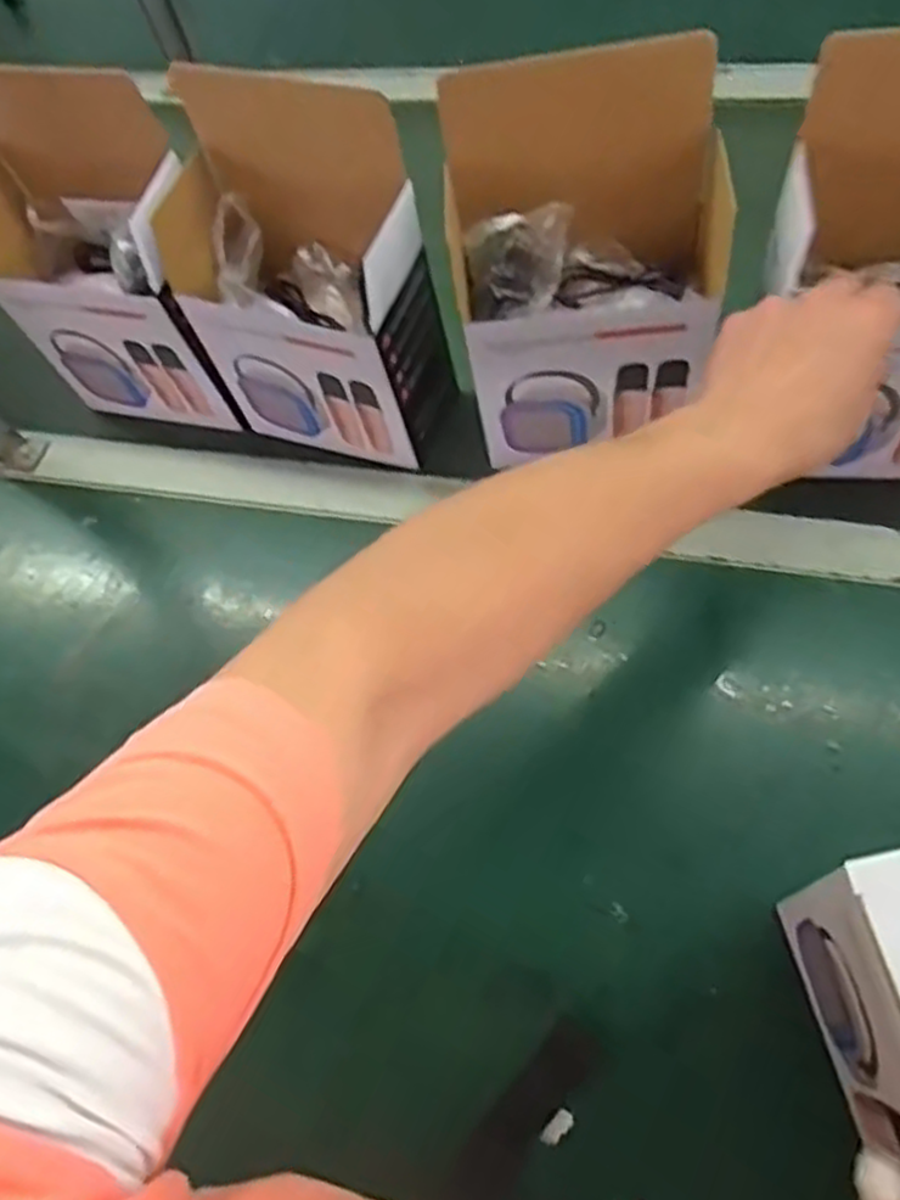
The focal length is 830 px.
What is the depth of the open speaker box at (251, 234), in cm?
56.1
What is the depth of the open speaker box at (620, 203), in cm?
49.3
